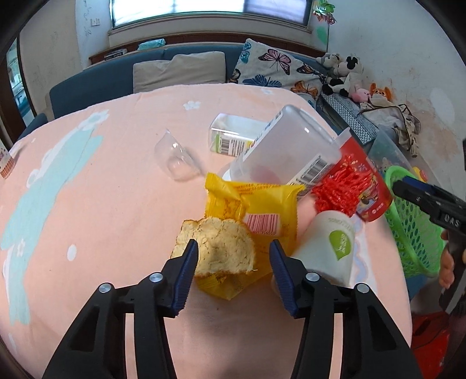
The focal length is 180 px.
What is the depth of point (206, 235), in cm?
15.1
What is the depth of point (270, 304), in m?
0.145
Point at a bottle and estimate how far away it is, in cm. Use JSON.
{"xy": [293, 150], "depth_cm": 13.6}
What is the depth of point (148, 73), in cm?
79.3
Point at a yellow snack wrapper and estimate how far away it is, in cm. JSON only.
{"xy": [266, 208], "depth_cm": 14.8}
